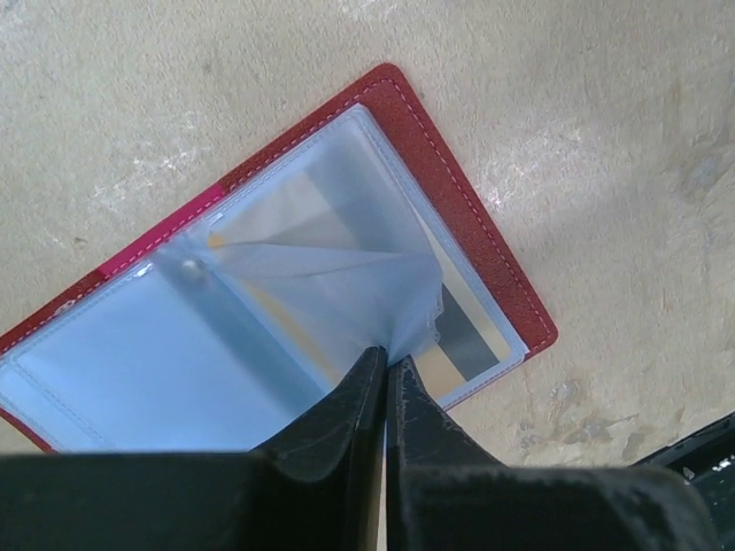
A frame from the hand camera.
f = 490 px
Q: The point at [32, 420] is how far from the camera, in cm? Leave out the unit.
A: 16.7
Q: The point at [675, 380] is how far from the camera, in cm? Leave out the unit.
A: 17.9
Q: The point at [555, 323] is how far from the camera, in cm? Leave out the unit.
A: 16.6
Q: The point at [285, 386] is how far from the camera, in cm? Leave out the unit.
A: 16.5
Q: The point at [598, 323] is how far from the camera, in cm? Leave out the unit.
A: 16.7
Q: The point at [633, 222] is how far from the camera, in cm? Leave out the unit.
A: 15.3
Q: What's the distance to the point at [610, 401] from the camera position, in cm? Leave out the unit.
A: 18.1
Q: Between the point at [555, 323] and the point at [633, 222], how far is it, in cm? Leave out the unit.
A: 4.2
